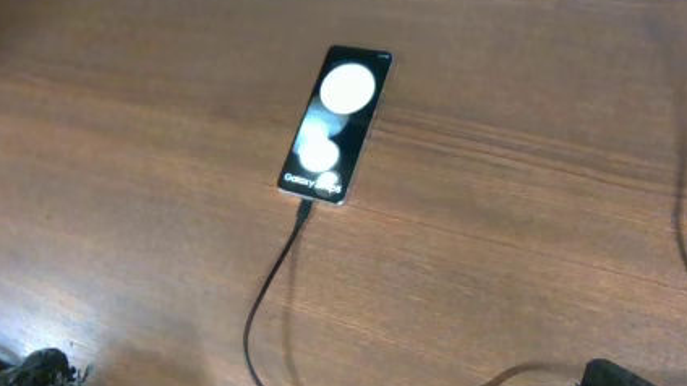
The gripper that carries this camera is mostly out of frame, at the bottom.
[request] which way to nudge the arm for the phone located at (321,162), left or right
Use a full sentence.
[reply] To grasp the phone located at (321,162), the jaws have to slide left.
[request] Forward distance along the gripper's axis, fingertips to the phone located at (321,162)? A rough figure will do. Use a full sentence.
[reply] In the pointing direction, the distance still to close between the jaws and the phone located at (321,162) is 0.40 m.
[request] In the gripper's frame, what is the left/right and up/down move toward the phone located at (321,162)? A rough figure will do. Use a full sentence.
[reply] The in-plane displacement from the gripper axis to the phone located at (321,162) amounts to 0.01 m left and 0.12 m down.
